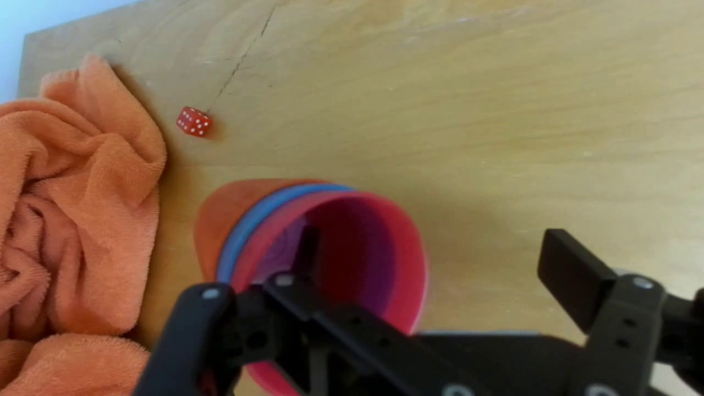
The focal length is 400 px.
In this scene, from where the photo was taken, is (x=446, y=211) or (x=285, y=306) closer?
(x=285, y=306)

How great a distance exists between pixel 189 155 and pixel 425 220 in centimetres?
19.0

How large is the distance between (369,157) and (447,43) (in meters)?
0.07

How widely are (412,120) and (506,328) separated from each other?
11.6 cm

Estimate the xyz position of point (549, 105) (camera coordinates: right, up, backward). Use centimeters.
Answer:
(9.2, 4.4, -19.0)

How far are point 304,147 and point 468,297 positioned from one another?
131 mm

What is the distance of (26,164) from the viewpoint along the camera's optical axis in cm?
28.5

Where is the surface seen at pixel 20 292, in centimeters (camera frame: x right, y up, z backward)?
(-23.9, -6.7, -28.8)

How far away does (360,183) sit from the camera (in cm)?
23.4

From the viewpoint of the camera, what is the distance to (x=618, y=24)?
0.591 ft

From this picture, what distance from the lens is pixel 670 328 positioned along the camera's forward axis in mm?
111

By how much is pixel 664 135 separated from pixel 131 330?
0.36m

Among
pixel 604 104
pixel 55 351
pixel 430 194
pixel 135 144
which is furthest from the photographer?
pixel 135 144

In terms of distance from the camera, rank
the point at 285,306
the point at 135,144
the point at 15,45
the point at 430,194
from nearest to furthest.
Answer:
the point at 285,306 < the point at 430,194 < the point at 135,144 < the point at 15,45

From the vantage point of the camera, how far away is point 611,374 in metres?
0.07

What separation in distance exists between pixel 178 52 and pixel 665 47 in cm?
31.2

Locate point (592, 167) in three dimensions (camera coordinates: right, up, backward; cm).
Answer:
(10.6, 1.4, -18.0)

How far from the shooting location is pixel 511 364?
0.09 metres

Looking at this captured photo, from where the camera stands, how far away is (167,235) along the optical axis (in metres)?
0.30

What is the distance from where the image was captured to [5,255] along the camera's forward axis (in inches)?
11.04

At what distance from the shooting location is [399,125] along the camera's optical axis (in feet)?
0.74

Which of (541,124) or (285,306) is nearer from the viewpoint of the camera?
(285,306)

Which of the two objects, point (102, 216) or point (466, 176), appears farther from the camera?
point (102, 216)
